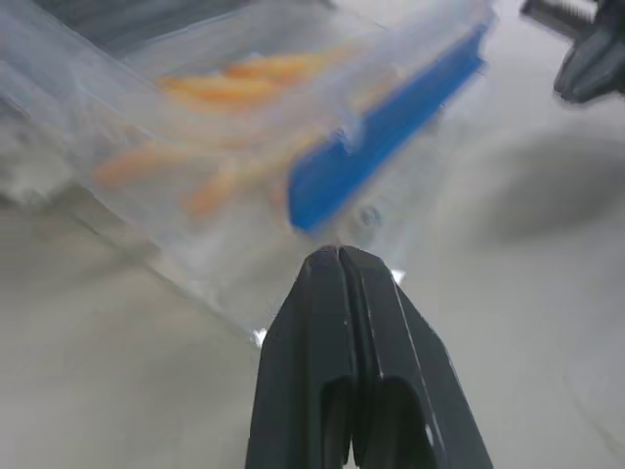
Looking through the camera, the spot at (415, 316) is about 0.068 m away.
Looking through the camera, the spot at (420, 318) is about 0.068 m away.
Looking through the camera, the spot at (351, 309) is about 0.067 m away.
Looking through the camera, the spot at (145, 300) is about 0.150 m away.
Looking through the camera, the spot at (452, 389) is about 0.058 m away.
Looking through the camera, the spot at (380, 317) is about 0.065 m away.
